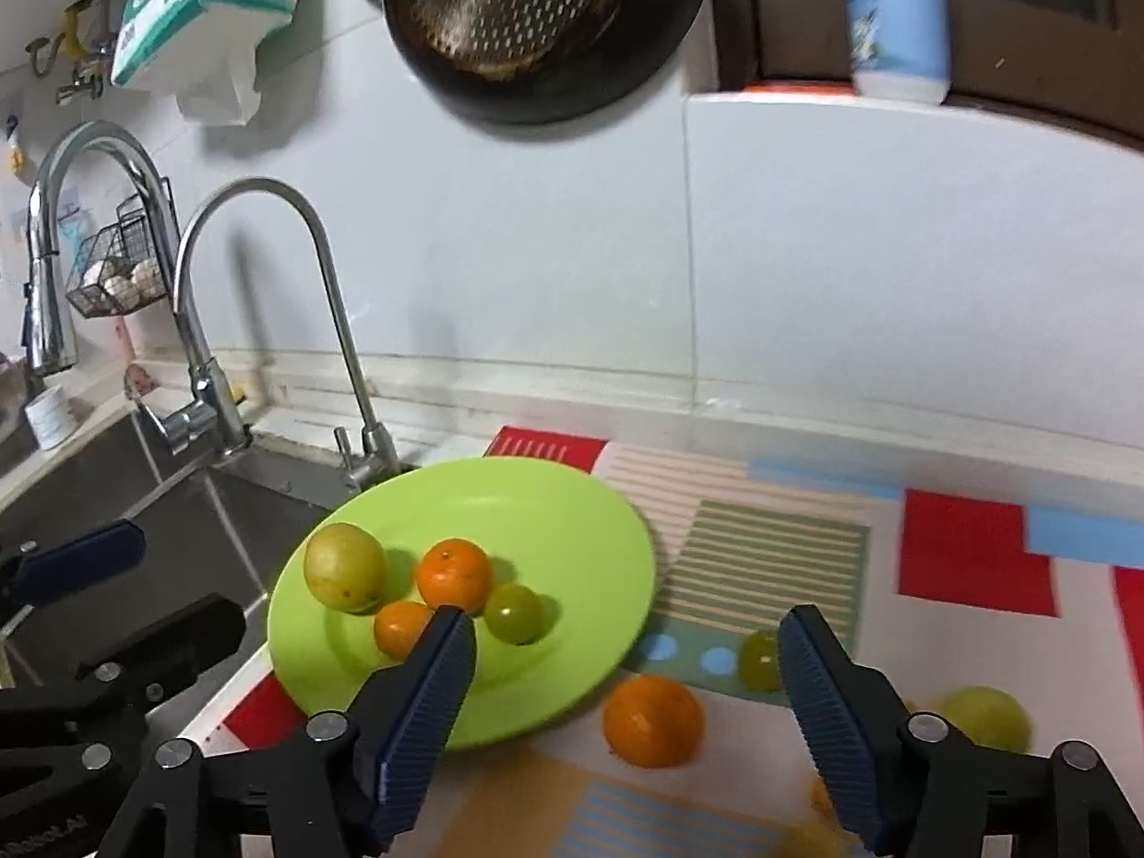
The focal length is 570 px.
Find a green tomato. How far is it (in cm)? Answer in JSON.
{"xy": [513, 609], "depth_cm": 26.0}
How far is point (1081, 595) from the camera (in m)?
0.247
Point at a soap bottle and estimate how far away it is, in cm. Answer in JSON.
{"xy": [902, 52], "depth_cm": 22.3}
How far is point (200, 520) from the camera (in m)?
0.420
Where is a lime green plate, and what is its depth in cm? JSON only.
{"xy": [554, 530], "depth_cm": 33.0}
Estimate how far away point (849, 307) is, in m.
0.311
